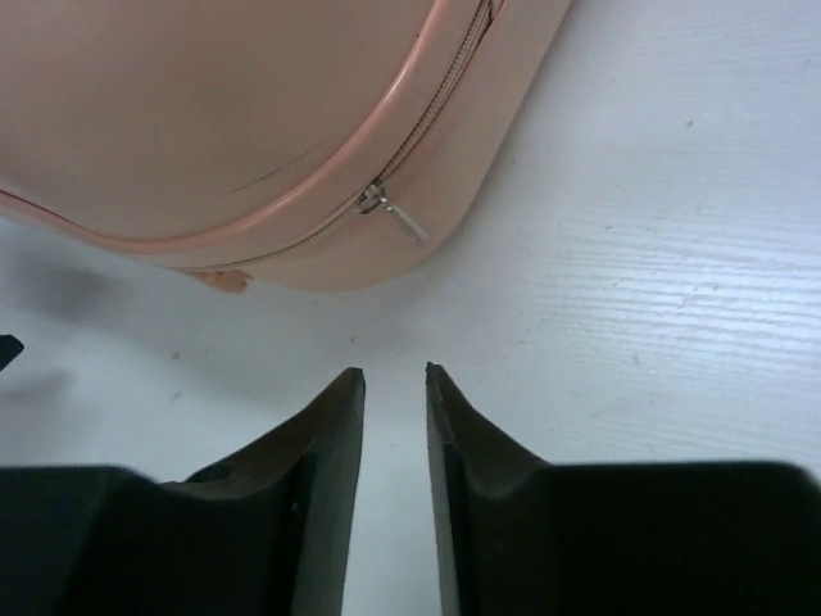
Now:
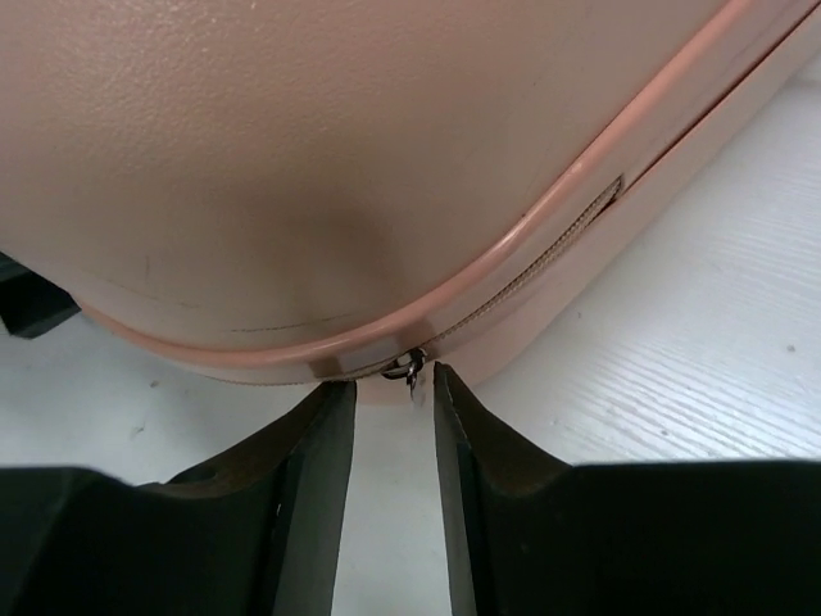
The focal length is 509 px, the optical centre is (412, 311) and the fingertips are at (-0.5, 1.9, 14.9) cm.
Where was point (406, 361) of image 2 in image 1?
[372, 192]
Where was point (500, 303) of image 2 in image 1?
[435, 118]
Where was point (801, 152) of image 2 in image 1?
out of view
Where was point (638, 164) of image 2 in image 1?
out of view
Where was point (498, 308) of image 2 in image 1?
[436, 124]
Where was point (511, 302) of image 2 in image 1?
[445, 118]
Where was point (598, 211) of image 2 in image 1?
[483, 27]
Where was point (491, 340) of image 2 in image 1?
[436, 183]
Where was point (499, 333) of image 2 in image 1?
[442, 167]
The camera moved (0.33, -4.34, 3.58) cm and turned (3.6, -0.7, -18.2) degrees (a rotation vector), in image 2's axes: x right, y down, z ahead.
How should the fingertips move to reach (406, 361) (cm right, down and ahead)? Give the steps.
In image 1: (372, 192)
Lens distortion: small
Corrected for the turn = (372, 192) rotated by (-3.6, 0.7, 18.2) degrees = (412, 219)
Shift in y = 219 - 361 = -142 px
Pixels from centre = 219 - 311 = -92 px
Depth = (focal length · move down - pixels from centre · move ahead) / shift = (509 · (-4.34) - (-92) · 3.58) / (-142) = (-2209.06 - (-329.36)) / (-142) = -1879.7 / (-142) = 13.2 cm
Right of the camera = (x - centre x) · depth / focal length = (406 - 412) · 13.2 / 509 = -0.2 cm
Down from the camera = (y - centre y) · depth / focal length = (361 - 311) · 13.2 / 509 = 1.3 cm
From the fingertips = (right, down, depth) - fingertips = (-0.2, 1.3, 13.2) - (-0.5, 1.9, 14.9) = (0.3, -0.6, -1.7) cm
Is that point where the fingertips would close? maybe
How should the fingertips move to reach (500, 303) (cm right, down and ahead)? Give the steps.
In image 1: (435, 118)
Lens distortion: small
Corrected for the turn = (435, 118) rotated by (-3.6, 0.7, 18.2) degrees = (494, 170)
Shift in y = 170 - 303 = -133 px
Pixels from centre = 170 - 311 = -141 px
Depth = (focal length · move down - pixels from centre · move ahead) / shift = (509 · (-4.34) - (-141) · 3.58) / (-133) = (-2209.06 - (-504.78)) / (-133) = -1704.28 / (-133) = 12.8 cm
Right of the camera = (x - centre x) · depth / focal length = (500 - 412) · 12.8 / 509 = 2.2 cm
Down from the camera = (y - centre y) · depth / focal length = (303 - 311) · 12.8 / 509 = -0.2 cm
From the fingertips = (right, down, depth) - fingertips = (2.2, -0.2, 12.8) - (-0.5, 1.9, 14.9) = (2.7, -2.1, -2.1) cm
Is that point where the fingertips would close? no
